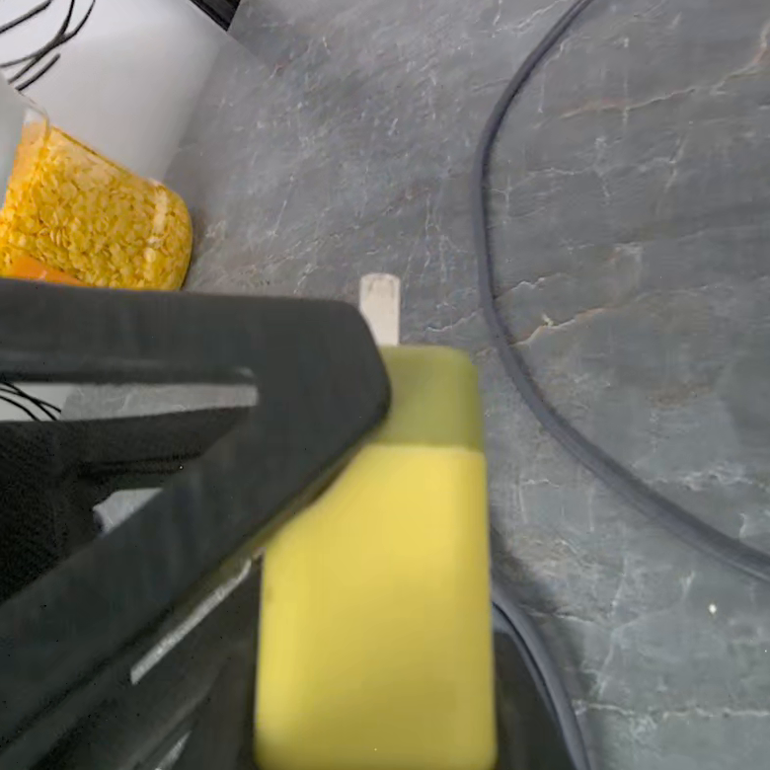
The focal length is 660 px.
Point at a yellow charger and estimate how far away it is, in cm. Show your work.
Location: (376, 711)
Edge pixels: (263, 567), (489, 567)
Span in the image = 489 − 263 = 226 px
True span ≈ 2.5 cm
Distance from the camera = focal length × true span ÷ span in the image = 660 × 2.5 ÷ 226 = 7.3 cm
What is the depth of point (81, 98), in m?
0.60
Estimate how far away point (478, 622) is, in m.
0.07
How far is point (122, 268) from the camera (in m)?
0.44
